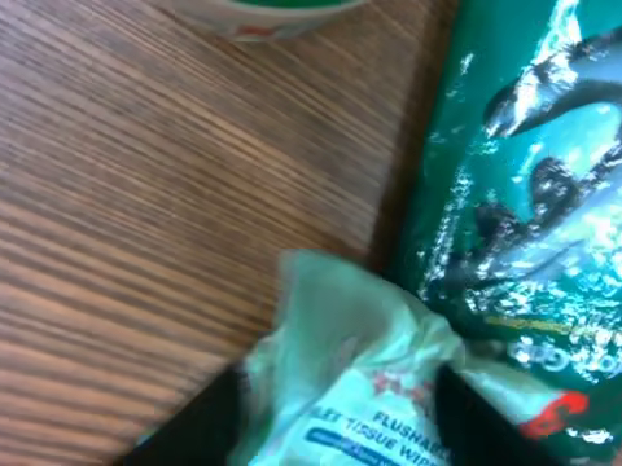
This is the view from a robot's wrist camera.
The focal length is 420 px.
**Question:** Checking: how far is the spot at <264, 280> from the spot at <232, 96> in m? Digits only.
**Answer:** 0.06

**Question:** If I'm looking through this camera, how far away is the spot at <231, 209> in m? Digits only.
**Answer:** 0.13

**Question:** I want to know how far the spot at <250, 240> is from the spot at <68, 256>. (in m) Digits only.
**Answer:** 0.05

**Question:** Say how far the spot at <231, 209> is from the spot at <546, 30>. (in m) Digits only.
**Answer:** 0.10

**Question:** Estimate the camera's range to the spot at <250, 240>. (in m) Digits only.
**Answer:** 0.14

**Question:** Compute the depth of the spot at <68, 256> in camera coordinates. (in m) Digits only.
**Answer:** 0.13

